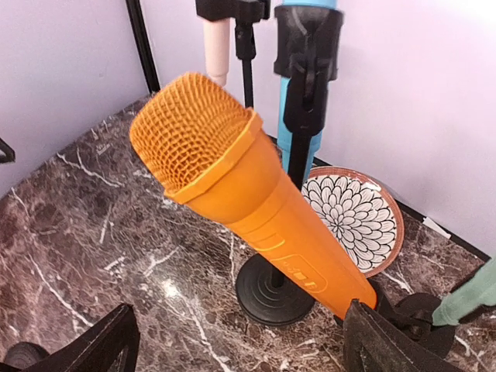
For the arm to point straight at the microphone at (x=202, y=143), its up/down shift in the gripper's own frame is 0.062m up.
Compared with the fingertips, the plate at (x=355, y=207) sits off to the side by 0.189m right.
Along where the gripper points, the separation between its tips and the plate is 0.298m.
The off-center distance of the microphone at (x=202, y=143) from the gripper centerline is 0.013m left.
The gripper's remaining advance to be level with the microphone at (x=202, y=143) is 0.024m.
